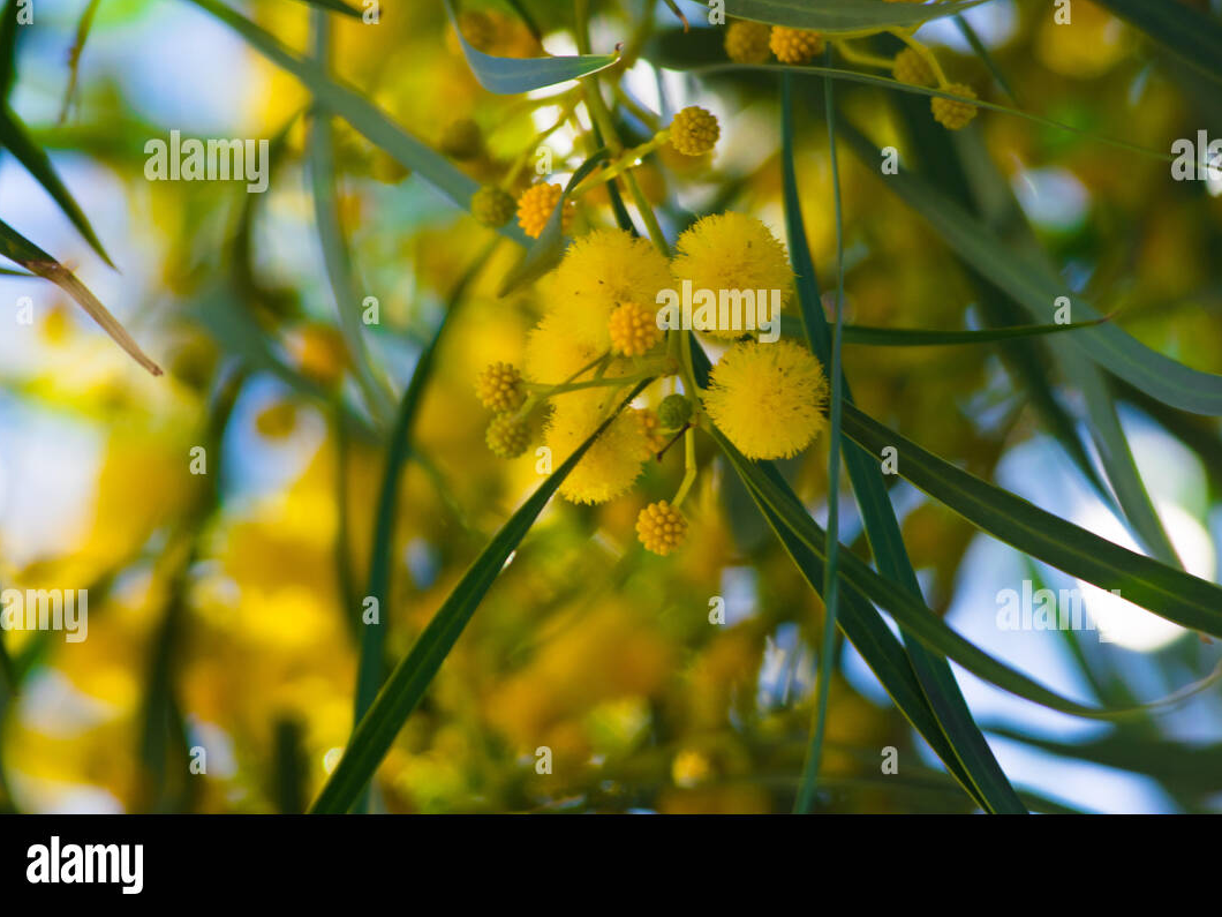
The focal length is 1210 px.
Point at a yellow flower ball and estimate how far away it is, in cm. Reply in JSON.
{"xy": [732, 269], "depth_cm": 9.9}
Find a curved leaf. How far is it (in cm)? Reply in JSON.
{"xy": [437, 646], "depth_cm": 10.4}
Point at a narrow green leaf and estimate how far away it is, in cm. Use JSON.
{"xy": [836, 408], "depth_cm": 9.4}
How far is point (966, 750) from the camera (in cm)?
10.5
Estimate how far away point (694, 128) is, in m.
0.100
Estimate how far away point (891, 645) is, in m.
0.108
